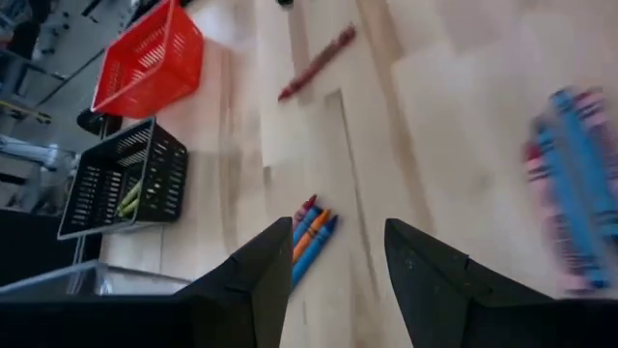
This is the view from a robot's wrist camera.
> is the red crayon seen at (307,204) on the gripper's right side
no
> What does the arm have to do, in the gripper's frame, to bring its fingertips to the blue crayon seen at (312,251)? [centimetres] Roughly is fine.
left: 1 cm, down: 7 cm and forward: 10 cm
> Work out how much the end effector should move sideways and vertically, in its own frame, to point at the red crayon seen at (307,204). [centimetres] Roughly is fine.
left: 1 cm and down: 5 cm
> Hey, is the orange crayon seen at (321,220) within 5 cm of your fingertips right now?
no
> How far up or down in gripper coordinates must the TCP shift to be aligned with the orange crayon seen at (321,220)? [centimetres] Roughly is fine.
down: 5 cm
